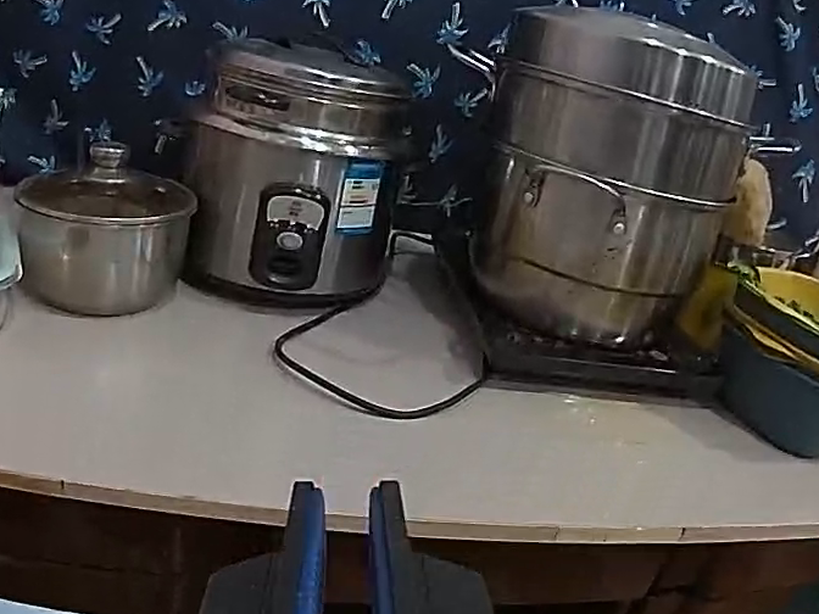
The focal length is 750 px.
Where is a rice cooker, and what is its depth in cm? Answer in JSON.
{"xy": [299, 140], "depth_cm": 72.3}
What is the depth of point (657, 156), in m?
0.648
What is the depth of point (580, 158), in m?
0.670
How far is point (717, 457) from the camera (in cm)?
65.9
